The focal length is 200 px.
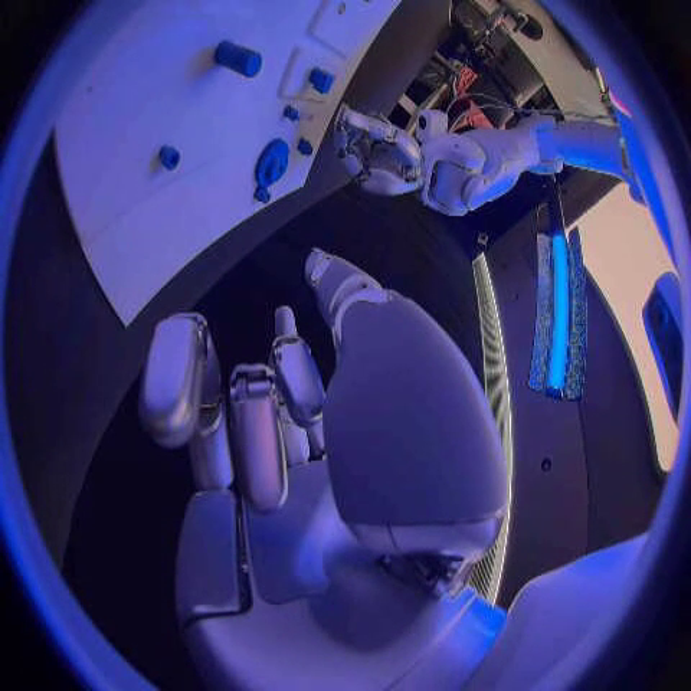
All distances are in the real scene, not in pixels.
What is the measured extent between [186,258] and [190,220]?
4.8 centimetres

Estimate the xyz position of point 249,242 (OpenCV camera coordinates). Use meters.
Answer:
(-0.189, -0.172, 0.359)

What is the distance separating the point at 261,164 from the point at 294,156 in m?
0.098

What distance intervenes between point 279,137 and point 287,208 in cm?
21.1

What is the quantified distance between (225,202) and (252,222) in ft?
0.406

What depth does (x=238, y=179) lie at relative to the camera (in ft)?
0.638

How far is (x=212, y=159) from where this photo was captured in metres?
0.136

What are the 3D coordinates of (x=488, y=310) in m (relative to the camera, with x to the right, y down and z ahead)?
(1.463, -0.279, 1.579)

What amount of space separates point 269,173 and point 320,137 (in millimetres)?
151

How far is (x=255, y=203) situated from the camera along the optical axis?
270mm

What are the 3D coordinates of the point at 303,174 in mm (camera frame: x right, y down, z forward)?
(-78, -284, 342)

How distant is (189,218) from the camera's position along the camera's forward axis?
0.526ft

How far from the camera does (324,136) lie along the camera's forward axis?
0.298 m

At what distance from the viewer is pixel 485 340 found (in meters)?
1.450

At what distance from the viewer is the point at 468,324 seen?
1.414 meters

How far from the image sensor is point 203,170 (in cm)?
13.6

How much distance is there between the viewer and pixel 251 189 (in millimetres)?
233

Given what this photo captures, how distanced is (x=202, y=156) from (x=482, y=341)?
195.7 centimetres
